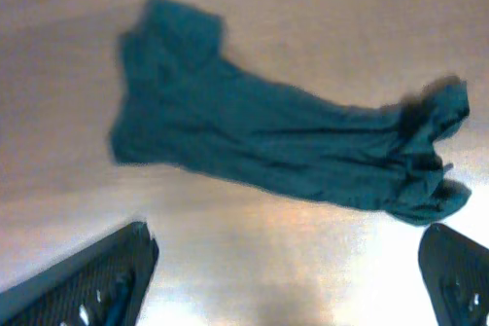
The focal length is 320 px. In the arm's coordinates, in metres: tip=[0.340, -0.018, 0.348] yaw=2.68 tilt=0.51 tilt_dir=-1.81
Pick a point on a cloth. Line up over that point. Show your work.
Cloth: pixel (214, 121)
Going straight down, the gripper lands at: (318, 190)
Gap right in the image ≈ -0.155 m
Gap up in the image ≈ 0.101 m
Image right, in the arm's axes = (cos(yaw), sin(yaw)) = (cos(2.68), sin(2.68)) = (-0.895, 0.445)
Image up, in the arm's axes = (-sin(yaw), cos(yaw)) = (-0.445, -0.895)
Move = gap right · image right + gap up · image up = -0.155 · (-0.895, 0.445) + 0.101 · (-0.445, -0.895) = (0.094, -0.159) m
Target = tip + move = (0.340, -0.018) + (0.094, -0.159) = (0.434, -0.177) m
Distance to move = √(0.094² + (-0.159)²) = 0.185 m
Lined up to begin with (within 0.02 m)? 0.185 ≥ 0.02, so no
